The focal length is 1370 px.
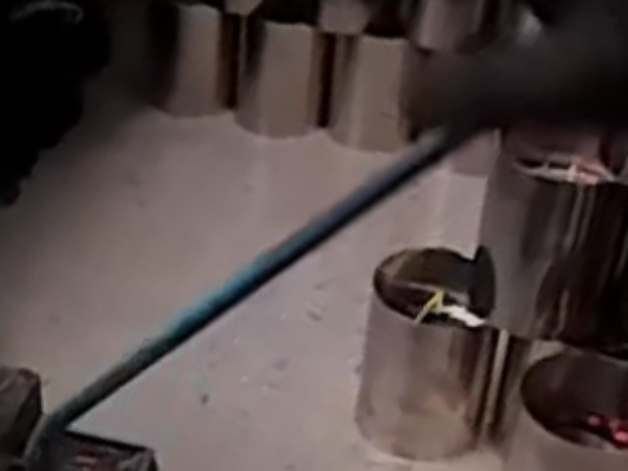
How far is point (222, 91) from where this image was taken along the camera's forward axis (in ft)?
5.848

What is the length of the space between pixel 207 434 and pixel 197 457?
0.039m

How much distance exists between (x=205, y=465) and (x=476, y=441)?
25.5 centimetres

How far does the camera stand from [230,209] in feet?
5.338

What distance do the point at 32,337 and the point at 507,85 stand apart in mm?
1078

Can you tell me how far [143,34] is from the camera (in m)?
1.720

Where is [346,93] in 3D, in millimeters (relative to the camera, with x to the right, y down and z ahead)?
(39, -177, 1735)

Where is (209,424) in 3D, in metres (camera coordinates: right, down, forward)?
(-0.098, 0.179, 1.289)

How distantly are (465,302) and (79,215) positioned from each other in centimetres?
50.0

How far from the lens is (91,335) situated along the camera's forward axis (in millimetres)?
1442

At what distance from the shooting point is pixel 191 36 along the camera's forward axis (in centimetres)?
174.0

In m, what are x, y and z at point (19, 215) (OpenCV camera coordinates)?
(-0.337, -0.023, 1.553)

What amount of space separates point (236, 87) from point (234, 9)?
102 mm

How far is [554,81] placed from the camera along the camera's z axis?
41.1cm

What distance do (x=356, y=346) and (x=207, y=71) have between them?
49.6 cm

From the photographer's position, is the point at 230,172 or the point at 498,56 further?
the point at 230,172

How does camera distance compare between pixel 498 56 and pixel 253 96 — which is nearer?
pixel 498 56

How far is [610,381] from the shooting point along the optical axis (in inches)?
46.13

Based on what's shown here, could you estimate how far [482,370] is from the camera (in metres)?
1.243

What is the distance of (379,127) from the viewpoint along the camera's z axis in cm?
177.5
